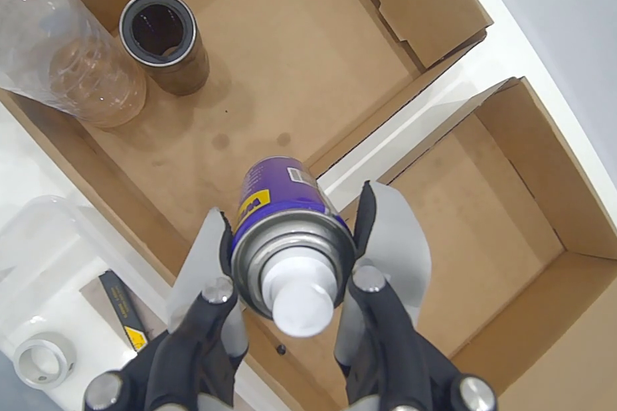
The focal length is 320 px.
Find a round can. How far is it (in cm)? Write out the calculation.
Pixel: (283, 210)
Opposite edges: (234, 237), (351, 237)
Size in the image = 351 - 234 = 117 px
Actual size ~ 3.7 cm
Distance from the camera = focal length * actual size / size in the image = 320 * 3.7 / 117 = 10.1 cm
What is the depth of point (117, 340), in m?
0.289
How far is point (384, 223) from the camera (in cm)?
10.5
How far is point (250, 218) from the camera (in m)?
0.103
